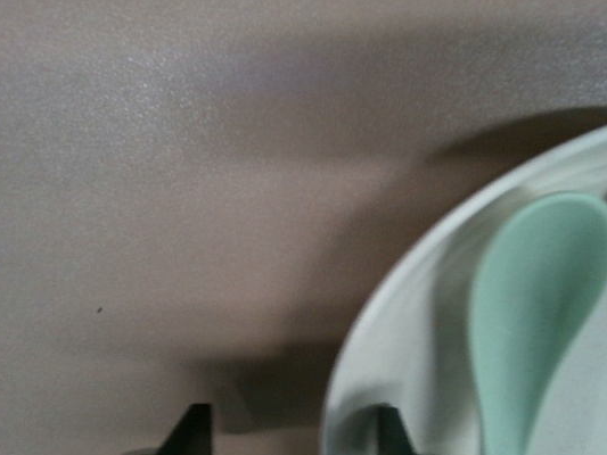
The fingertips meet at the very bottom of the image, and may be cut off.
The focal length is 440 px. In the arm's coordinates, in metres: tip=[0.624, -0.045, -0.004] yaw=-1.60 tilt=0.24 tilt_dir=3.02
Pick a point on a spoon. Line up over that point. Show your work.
Spoon: at (550, 259)
Going straight down, the gripper lands at: (292, 442)
Gap right in the picture: about 0.075 m
Gap up in the picture: about 0.076 m
Picture right, in the arm's axes = (cos(yaw), sin(yaw)) = (cos(-1.60), sin(-1.60)) = (-0.029, -1.000)
Picture up, in the arm's axes = (-sin(yaw), cos(yaw)) = (1.000, -0.029)
Move = gap right * picture right + gap up * picture up = 0.075 * (-0.029, -1.000) + 0.076 * (1.000, -0.029) = (0.074, -0.077) m
Target = tip + move = (0.624, -0.045) + (0.074, -0.077) = (0.698, -0.122) m
Length of the move = sqrt(0.074^2 + (-0.077)^2) = 0.107 m
Lined up before moving (within 0.02 m)? 0.107 >= 0.02, so no
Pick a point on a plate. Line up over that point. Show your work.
Plate: at (606, 445)
Going straight down, the gripper lands at: (292, 442)
Gap right in the picture: about 0.115 m
Gap up in the picture: about 0.000 m
Picture right, in the arm's axes = (cos(yaw), sin(yaw)) = (cos(-1.60), sin(-1.60)) = (-0.029, -1.000)
Picture up, in the arm's axes = (-sin(yaw), cos(yaw)) = (1.000, -0.029)
Move = gap right * picture right + gap up * picture up = 0.115 * (-0.029, -1.000) + 0.000 * (1.000, -0.029) = (-0.003, -0.115) m
Target = tip + move = (0.624, -0.045) + (-0.003, -0.115) = (0.621, -0.160) m
Length of the move = sqrt((-0.003)^2 + (-0.115)^2) = 0.115 m
Lined up before moving (within 0.02 m)? 0.115 >= 0.02, so no
